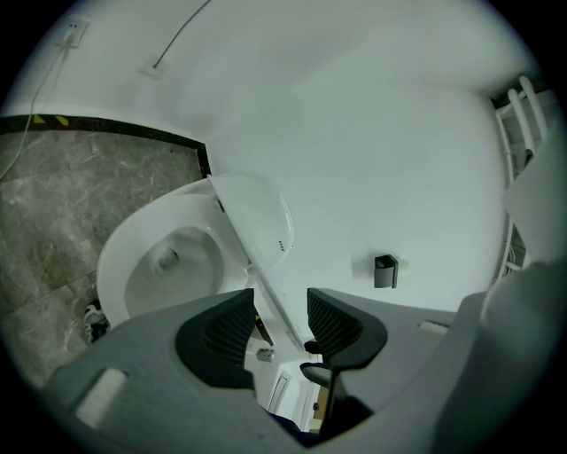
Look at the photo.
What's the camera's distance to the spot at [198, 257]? 44.6 cm.
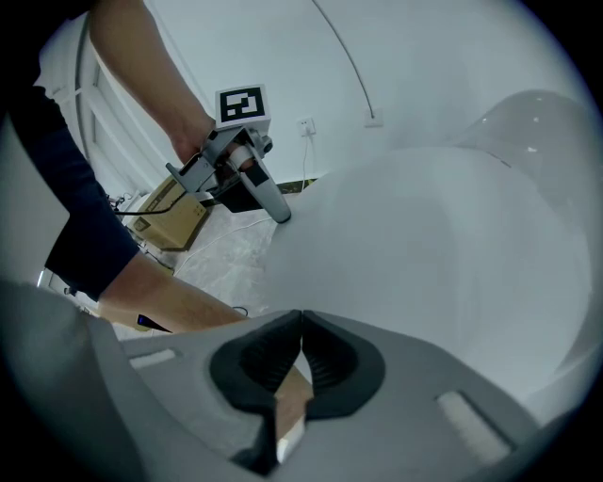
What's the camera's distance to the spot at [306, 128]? 65.5 cm.
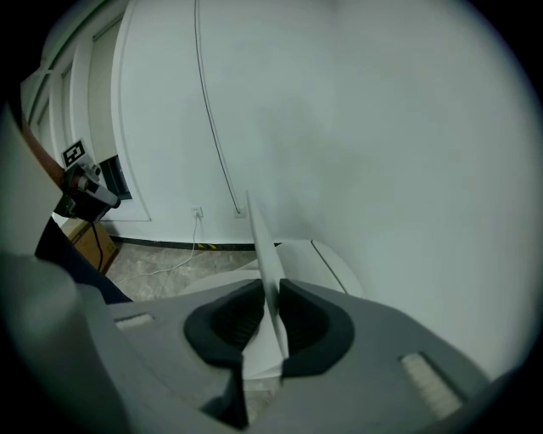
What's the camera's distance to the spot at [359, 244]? 52.6 cm.
